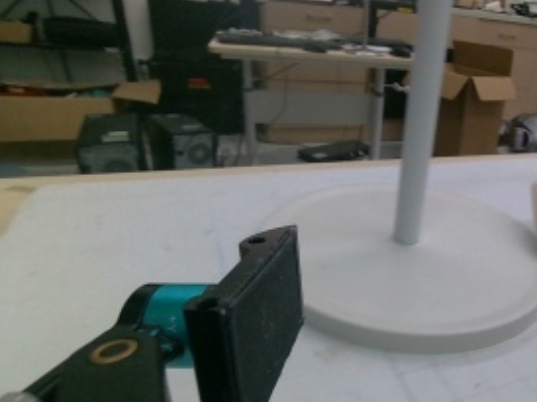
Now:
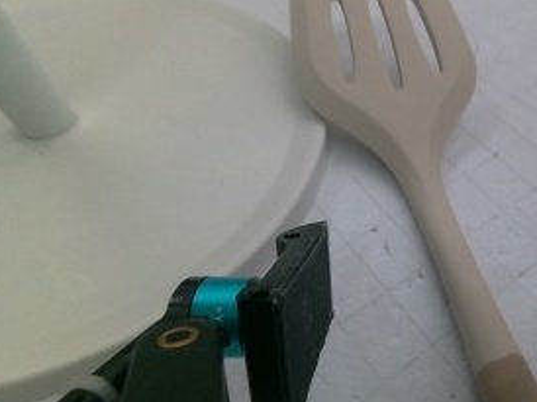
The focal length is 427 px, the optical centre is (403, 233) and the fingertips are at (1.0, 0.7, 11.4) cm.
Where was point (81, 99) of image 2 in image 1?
[423, 228]
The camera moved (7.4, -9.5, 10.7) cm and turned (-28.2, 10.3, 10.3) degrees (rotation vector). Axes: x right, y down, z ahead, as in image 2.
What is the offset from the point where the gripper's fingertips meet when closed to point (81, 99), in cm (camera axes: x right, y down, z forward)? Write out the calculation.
Match in image 1: (423, 228)
Lens distortion: small
Corrected for the turn = (423, 228) rotated by (28.2, -10.3, -10.3) degrees = (319, 1)
Shift in x = 319 - 81 = 238 px
Pixels from centre = 319 - 403 = -84 px
Depth = (focal length · move right - pixels from centre · move ahead) / shift = (427 · 7.4 - (-84) · 10.7) / 238 = (3159.8 - (-898.8)) / 238 = 4058.6 / 238 = 17.1 cm
Right of the camera ≈ -13.1 cm
Down from the camera ≈ -5.4 cm
From the fingertips = (right, down, depth) - fingertips = (-13.1, -5.4, 17.1) - (1.0, 0.7, 11.4) = (-14.1, -6.1, 5.7) cm
Between the fingers? no
